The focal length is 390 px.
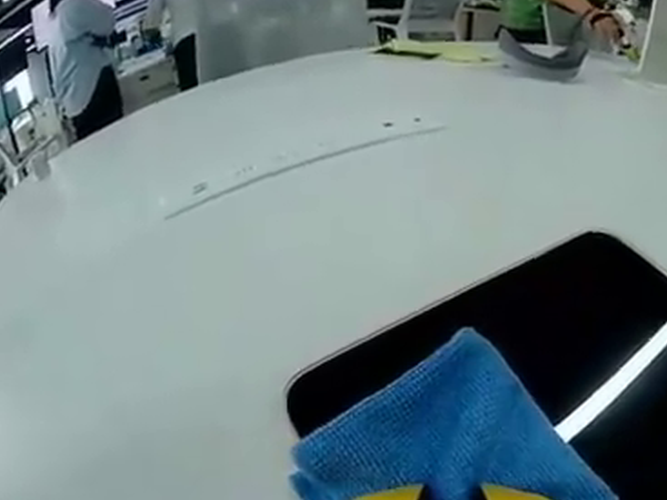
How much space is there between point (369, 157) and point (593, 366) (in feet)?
0.85

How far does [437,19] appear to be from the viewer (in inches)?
90.46

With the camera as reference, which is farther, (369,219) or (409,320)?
(369,219)

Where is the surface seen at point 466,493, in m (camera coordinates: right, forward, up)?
(0.038, 0.096, -0.075)

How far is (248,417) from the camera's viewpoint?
6.28 inches

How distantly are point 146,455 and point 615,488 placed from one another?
20.8 cm

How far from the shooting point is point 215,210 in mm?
311

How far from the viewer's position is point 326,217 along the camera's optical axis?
0.27 m

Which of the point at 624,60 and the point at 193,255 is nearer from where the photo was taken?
the point at 193,255

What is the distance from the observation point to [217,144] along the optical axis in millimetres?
439

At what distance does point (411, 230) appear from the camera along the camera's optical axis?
0.25 meters

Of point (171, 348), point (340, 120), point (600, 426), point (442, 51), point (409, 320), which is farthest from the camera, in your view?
point (442, 51)

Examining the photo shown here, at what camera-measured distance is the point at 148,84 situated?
6.939ft

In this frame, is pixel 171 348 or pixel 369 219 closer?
pixel 171 348

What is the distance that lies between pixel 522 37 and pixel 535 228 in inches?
57.02

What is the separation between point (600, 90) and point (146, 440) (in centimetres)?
80.4

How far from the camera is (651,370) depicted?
13.0 cm

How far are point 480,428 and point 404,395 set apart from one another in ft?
0.09

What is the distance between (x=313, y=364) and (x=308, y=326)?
0.099 ft

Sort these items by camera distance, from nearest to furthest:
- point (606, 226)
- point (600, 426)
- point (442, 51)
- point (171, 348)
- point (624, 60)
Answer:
1. point (600, 426)
2. point (171, 348)
3. point (606, 226)
4. point (442, 51)
5. point (624, 60)

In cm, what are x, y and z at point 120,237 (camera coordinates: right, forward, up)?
(-19.7, 31.5, 2.0)

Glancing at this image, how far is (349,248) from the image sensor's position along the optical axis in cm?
24.0

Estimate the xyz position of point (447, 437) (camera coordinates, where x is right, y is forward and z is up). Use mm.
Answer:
(36, 112, -61)
